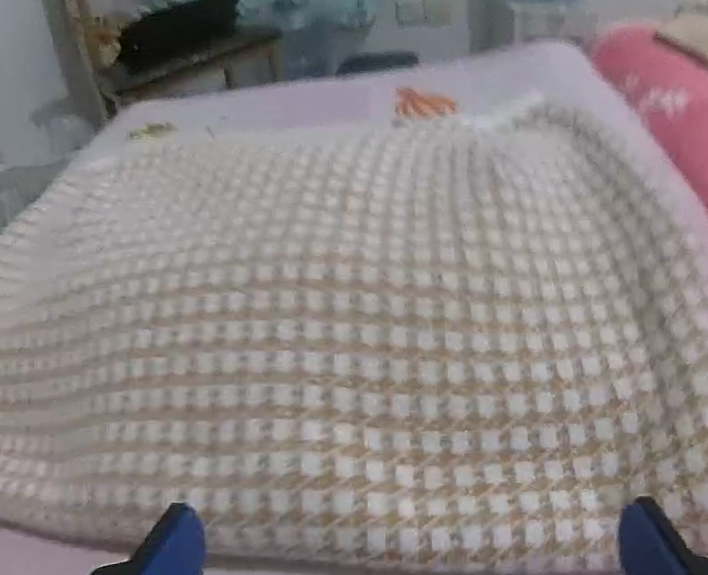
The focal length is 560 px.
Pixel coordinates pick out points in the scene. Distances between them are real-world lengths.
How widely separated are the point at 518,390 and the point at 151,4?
1.750m

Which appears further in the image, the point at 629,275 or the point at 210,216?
the point at 210,216

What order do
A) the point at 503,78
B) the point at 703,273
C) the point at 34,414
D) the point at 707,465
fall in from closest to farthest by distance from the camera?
the point at 707,465, the point at 703,273, the point at 34,414, the point at 503,78

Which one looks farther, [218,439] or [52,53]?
[52,53]

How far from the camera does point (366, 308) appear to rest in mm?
220

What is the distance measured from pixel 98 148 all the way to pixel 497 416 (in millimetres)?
511

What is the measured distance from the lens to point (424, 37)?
1.624m

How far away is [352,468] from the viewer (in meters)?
0.188

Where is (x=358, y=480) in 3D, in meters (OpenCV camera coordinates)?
(0.001, 0.068, 0.185)

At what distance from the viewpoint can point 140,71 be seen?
1063 mm

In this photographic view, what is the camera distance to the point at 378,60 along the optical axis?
1.540 m

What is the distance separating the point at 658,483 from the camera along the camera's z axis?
0.513 ft

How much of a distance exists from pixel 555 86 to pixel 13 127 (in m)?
1.470

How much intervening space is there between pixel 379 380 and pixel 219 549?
0.087m

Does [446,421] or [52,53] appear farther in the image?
[52,53]

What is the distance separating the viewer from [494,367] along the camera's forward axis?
0.201 meters

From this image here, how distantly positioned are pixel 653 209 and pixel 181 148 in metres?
0.291

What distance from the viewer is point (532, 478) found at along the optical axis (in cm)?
18.0

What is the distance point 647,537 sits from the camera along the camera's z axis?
86mm

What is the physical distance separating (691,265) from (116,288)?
0.259 metres

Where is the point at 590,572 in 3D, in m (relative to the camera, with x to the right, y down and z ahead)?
(0.079, 0.096, 0.154)

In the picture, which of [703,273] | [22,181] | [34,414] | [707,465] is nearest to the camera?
[707,465]

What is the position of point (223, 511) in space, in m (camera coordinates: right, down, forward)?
(-0.048, 0.078, 0.180)
